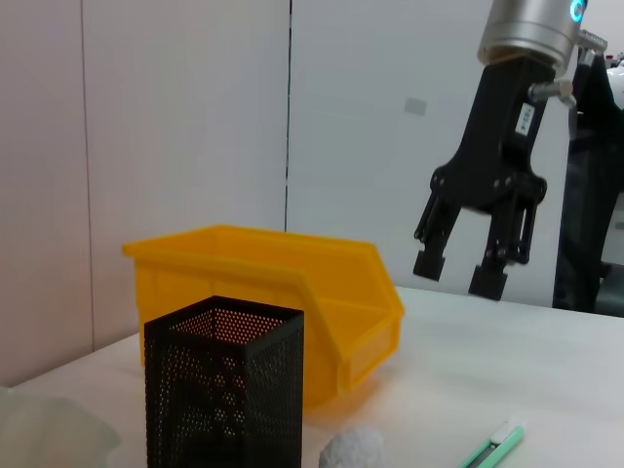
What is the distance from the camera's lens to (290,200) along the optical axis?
3.030ft

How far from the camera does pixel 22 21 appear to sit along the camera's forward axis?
19.41 inches

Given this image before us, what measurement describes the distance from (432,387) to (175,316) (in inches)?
10.37

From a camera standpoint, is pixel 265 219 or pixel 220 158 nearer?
pixel 220 158

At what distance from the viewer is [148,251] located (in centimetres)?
50.0

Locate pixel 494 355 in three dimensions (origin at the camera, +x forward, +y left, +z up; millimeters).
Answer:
(608, -193, -121)

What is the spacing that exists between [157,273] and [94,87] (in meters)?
0.197

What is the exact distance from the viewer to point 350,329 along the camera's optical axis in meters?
0.552

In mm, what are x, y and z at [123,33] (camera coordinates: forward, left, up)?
(591, 179, 200)

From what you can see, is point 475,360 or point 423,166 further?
point 423,166

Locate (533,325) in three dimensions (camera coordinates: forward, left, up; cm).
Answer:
(70.8, -27.0, -10.5)

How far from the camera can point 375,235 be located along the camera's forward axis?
34.72 inches

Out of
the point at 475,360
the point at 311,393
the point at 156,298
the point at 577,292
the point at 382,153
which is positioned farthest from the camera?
the point at 577,292

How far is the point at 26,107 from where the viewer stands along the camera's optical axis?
504mm

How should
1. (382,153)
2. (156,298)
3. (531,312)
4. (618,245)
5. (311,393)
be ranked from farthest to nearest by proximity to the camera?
(618,245) > (382,153) > (531,312) > (156,298) > (311,393)

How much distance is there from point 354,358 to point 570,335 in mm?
345

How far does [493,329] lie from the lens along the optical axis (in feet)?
2.257

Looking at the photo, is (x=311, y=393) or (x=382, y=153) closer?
(x=311, y=393)

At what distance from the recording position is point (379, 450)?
1.191ft

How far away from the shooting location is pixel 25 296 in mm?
525

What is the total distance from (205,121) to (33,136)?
24.4 centimetres

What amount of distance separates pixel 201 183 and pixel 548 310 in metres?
0.469

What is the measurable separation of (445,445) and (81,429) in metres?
0.248
